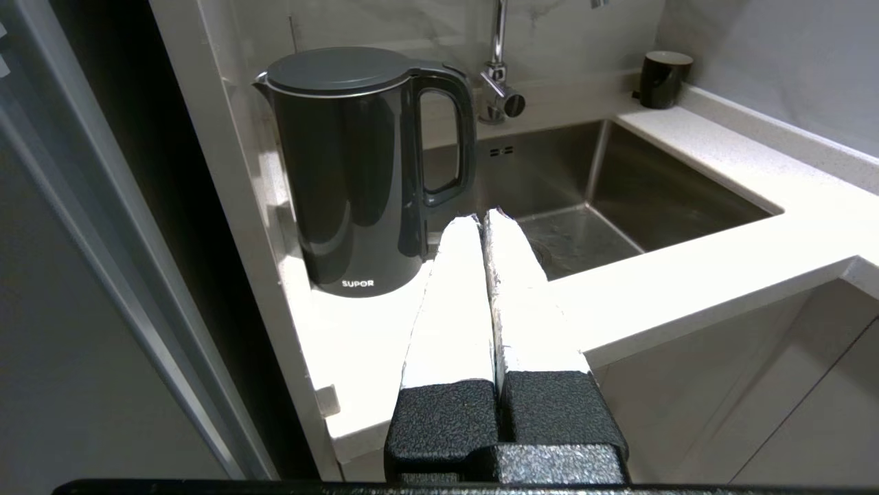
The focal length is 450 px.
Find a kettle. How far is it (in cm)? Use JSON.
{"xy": [350, 172], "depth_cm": 36.8}
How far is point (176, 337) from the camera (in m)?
0.199
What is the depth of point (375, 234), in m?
0.415
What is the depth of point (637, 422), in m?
0.628
